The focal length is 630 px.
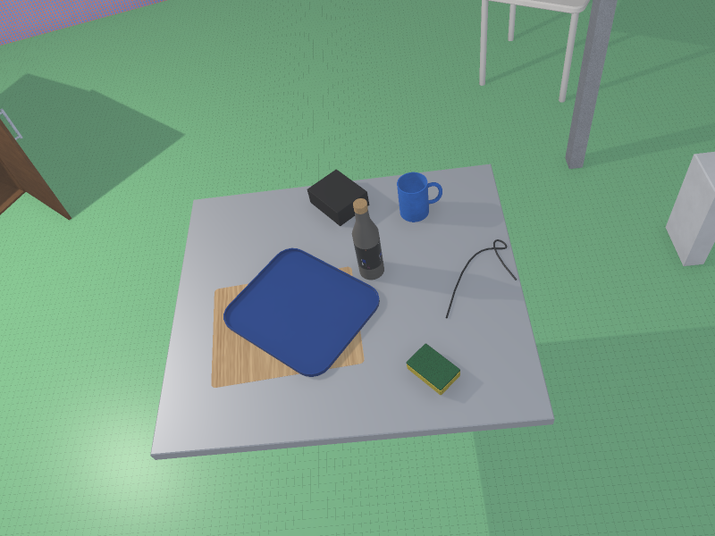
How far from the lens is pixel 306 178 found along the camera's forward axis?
2746 mm

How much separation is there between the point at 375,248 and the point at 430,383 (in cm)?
32.5

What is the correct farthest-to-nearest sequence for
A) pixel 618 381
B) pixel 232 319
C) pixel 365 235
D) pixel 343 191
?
pixel 618 381 > pixel 343 191 > pixel 232 319 > pixel 365 235

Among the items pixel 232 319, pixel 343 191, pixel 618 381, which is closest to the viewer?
pixel 232 319

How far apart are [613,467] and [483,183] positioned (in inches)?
36.32

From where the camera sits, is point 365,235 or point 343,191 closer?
point 365,235

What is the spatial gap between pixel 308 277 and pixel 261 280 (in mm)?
117

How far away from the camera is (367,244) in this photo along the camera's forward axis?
54.69 inches

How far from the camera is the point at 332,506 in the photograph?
186.5 cm

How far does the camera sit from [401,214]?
159.3cm

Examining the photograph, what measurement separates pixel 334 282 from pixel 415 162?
1.35 m

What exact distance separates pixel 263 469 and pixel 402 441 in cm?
44.3

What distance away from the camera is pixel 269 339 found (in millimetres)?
1421

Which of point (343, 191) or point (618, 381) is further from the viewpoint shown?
point (618, 381)

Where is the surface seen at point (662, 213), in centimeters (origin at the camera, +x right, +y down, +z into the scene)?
(115.2, -20.4, 237.7)

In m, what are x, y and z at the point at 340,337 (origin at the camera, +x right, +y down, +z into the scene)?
(-0.039, 0.154, 1.402)

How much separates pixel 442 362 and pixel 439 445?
0.73m

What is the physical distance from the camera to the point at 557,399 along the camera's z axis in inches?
77.94

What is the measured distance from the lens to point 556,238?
7.779 feet

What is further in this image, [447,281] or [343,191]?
[343,191]

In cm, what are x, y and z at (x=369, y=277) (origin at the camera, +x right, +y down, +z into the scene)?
(2.8, 2.2, 148.5)

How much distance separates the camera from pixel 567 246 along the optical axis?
2.34 m

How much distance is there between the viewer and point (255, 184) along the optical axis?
2.76m
